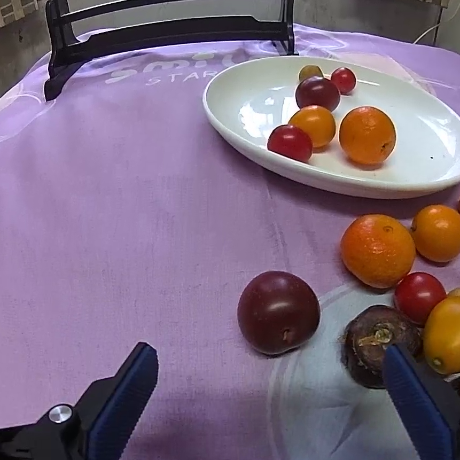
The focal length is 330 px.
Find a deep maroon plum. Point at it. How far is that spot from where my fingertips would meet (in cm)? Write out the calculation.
Where the fingertips would meet: pixel (268, 347), depth ≈ 13.1 cm
Deep maroon plum: pixel (278, 310), depth ≈ 14.2 cm
Forward = object depth - fingertip depth = 14.2 - 13.1 = 1.1 cm
Right of the fingertips ≈ 0.4 cm
Down from the fingertips ≈ -1.3 cm
Distance = √(forward² + right² + down²) = √(1.1² + 0.4² + (-1.3)²) = 1.7 cm
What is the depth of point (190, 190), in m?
0.23
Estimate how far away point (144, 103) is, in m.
0.30
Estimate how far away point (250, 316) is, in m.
0.14
